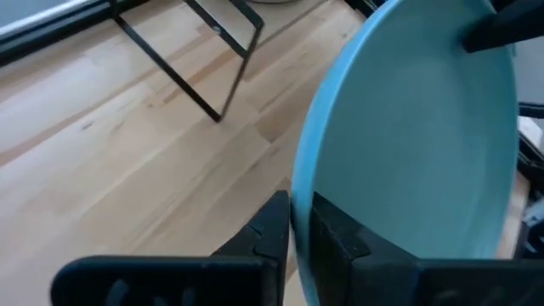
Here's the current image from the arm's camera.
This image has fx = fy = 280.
Q1. left or right for the light blue plate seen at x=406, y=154
Return JSON.
A1. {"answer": "right"}

Q2. if the hand moves 10 cm straight ahead, does it still fall short of the light blue plate
Return JSON.
A2. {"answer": false}

Q3. vertical offset of the light blue plate from the tool axis in the gripper's frame? Give it in cm. Return JSON. Use signs: + is down.
A3. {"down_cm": -0.4}

